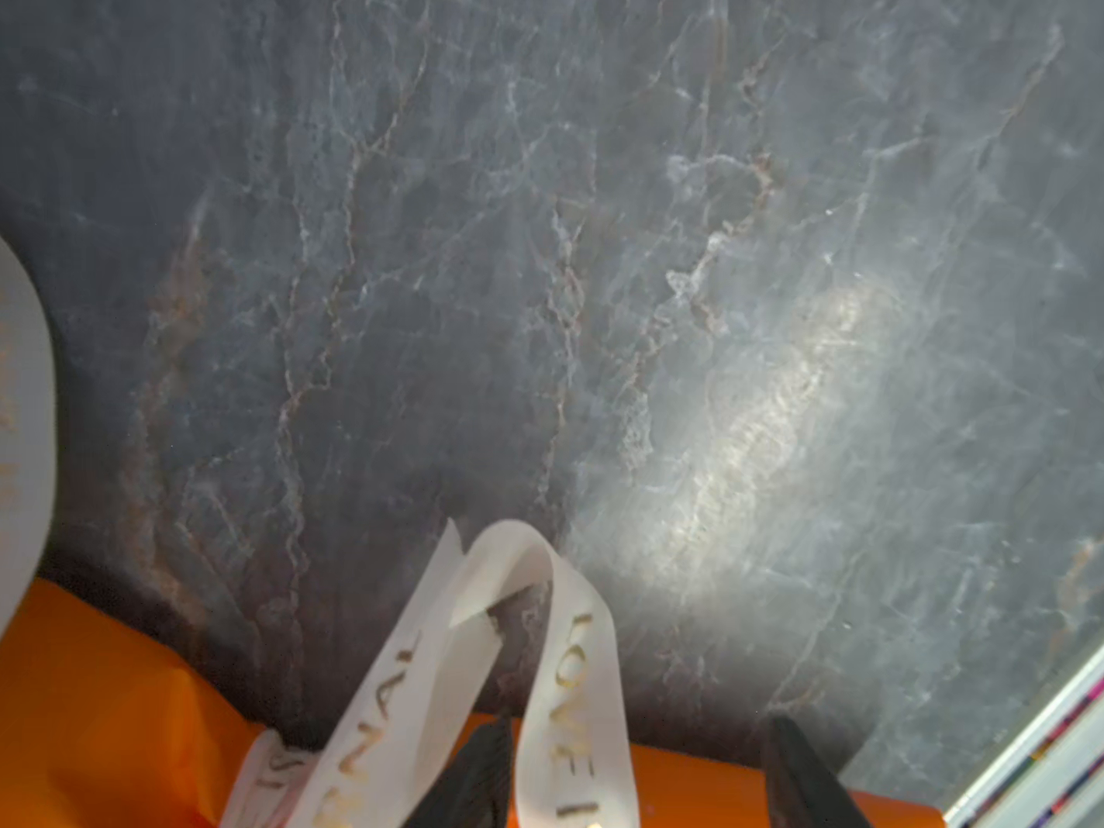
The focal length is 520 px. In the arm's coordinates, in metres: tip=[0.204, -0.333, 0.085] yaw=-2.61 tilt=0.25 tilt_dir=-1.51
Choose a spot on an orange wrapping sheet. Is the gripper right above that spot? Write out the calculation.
Orange wrapping sheet: pixel (67, 801)
Where the gripper would land: (605, 648)
Offset right in the image ≈ -0.115 m
Offset up in the image ≈ -0.023 m
Image right, in the arm's axes = (cos(yaw), sin(yaw)) = (cos(-2.61), sin(-2.61)) = (-0.862, -0.507)
Image up, in the arm's axes = (-sin(yaw), cos(yaw)) = (0.507, -0.862)
Move = offset right × image right + offset up × image up = -0.115 × (-0.862, -0.507) + (-0.023) × (0.507, -0.862) = (0.087, 0.078) m
New position = tip + move = (0.204, -0.333) + (0.087, 0.078) = (0.291, -0.255) m
Distance to move = √(0.087² + 0.078²) = 0.117 m
Lined up (within 0.02 m)? 0.117 ≥ 0.02, so no
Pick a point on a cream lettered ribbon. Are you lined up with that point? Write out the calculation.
Cream lettered ribbon: pixel (346, 798)
Where the gripper would land: (605, 648)
Offset right in the image ≈ -0.051 m
Offset up in the image ≈ -0.012 m
Image right, in the arm's axes = (cos(yaw), sin(yaw)) = (cos(-2.61), sin(-2.61)) = (-0.862, -0.507)
Image up, in the arm's axes = (-sin(yaw), cos(yaw)) = (0.507, -0.862)
Move = offset right × image right + offset up × image up = -0.051 × (-0.862, -0.507) + (-0.012) × (0.507, -0.862) = (0.038, 0.036) m
New position = tip + move = (0.204, -0.333) + (0.038, 0.036) = (0.242, -0.297) m
Distance to move = √(0.038² + 0.036²) = 0.052 m
Lined up (within 0.02 m)? 0.052 ≥ 0.02, so no
